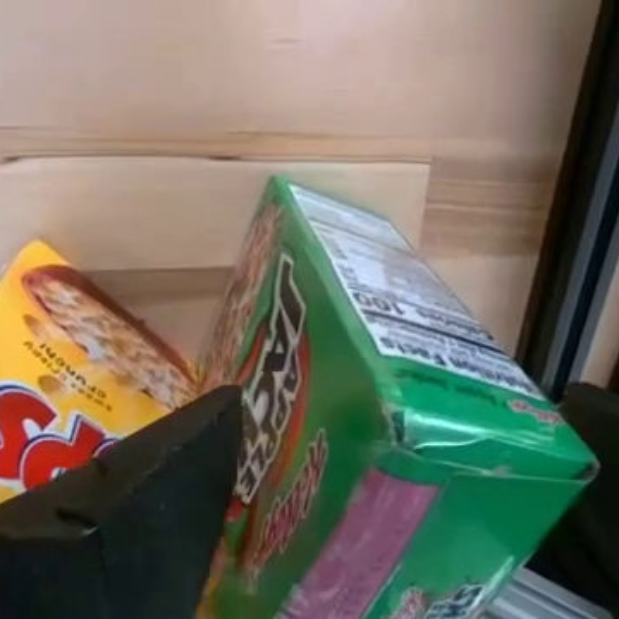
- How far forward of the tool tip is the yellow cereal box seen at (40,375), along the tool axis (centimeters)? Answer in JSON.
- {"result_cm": 2}
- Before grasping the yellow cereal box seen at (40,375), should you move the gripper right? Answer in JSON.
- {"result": false}
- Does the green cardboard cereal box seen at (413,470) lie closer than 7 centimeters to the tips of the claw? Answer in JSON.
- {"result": true}
